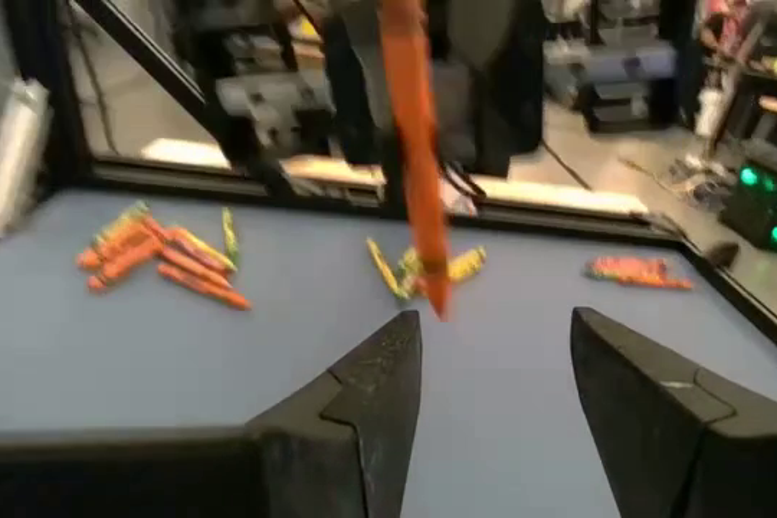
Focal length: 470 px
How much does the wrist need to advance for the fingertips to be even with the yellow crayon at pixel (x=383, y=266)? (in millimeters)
About 327 mm
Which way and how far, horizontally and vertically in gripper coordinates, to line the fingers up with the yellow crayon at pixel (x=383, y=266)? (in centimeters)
Left 7.6 cm, down 11.4 cm
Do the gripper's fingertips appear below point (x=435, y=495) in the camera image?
No
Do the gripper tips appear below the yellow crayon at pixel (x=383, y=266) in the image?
Yes
